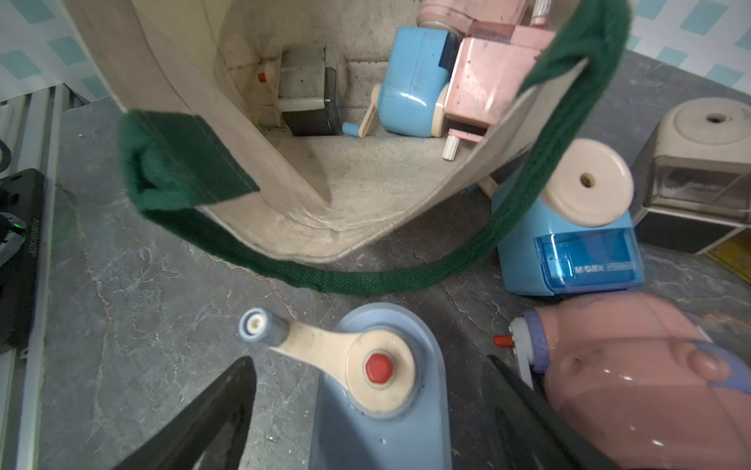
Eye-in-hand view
**Question:** Which direction, left or right, do you sweep the pale blue pencil sharpener seen at [569, 250] to get it farther from the gripper, as the camera sees it?
**Answer:** right

**Question:** If a gripper meant to grasp the leftmost of the pale blue pencil sharpener seen at [569, 250] or the bright blue sharpener seen at [423, 49] in the image slipped onto the other one, which did it end up grasping?
**Answer:** the pale blue pencil sharpener

**Question:** First claim: the bright blue sharpener seen at [423, 49] is nearer the camera than the pale blue pencil sharpener seen at [569, 250]. Second claim: the pale blue pencil sharpener seen at [569, 250] is nearer the camera than the bright blue sharpener seen at [423, 49]. Which is true, the first claim or the second claim?
**Answer:** the second claim

**Question:** If the picture loses rows of pixels from its top, does the pale blue pencil sharpener seen at [569, 250] outlast the bright blue sharpener seen at [423, 49]?
**Answer:** yes

**Question:** Which statement about distance from the camera is true: the pale blue pencil sharpener seen at [569, 250] is nearer or the bright blue sharpener seen at [423, 49] is nearer?
**Answer:** the pale blue pencil sharpener is nearer

